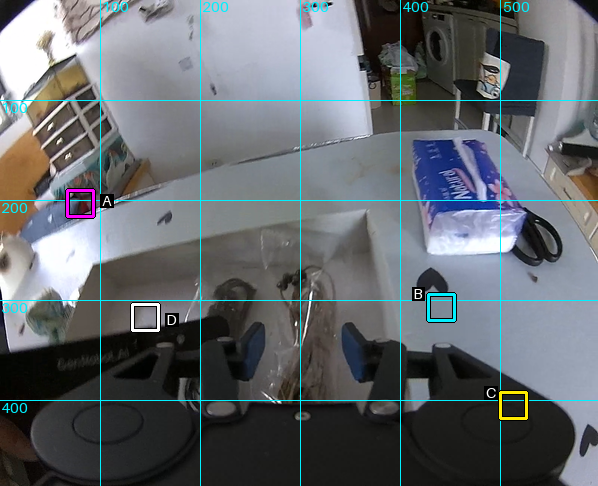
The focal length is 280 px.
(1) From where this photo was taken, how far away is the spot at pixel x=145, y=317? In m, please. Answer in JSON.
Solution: {"estimate_m": 0.26}
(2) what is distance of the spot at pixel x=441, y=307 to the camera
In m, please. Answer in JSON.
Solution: {"estimate_m": 0.20}
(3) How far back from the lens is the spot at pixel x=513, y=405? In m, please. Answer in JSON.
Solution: {"estimate_m": 0.05}
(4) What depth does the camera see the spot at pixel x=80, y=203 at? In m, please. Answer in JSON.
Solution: {"estimate_m": 0.86}
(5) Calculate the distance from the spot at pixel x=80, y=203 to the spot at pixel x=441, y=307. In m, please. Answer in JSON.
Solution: {"estimate_m": 1.27}
